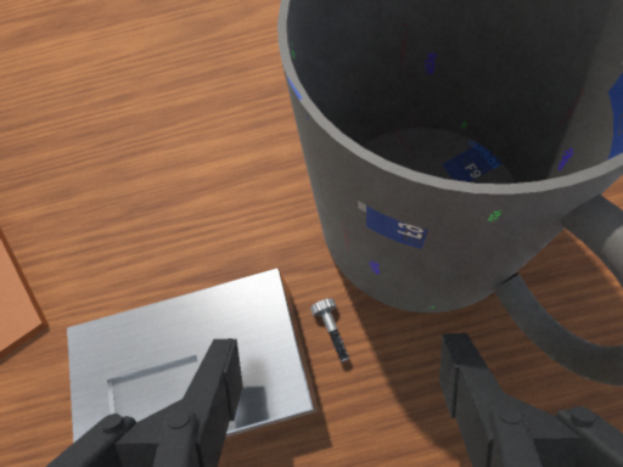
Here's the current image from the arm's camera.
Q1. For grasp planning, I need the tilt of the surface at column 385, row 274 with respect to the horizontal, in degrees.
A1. 89 deg

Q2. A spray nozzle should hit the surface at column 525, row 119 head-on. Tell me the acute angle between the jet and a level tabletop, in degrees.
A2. 1 deg

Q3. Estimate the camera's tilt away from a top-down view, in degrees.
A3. 23 deg

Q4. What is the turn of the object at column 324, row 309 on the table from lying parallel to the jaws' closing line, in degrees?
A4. 69 deg

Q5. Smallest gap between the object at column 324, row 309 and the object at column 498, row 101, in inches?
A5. 0.4 inches

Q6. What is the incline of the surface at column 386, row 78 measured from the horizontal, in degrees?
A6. 89 deg

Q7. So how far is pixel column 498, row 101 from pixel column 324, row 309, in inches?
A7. 4.0 inches

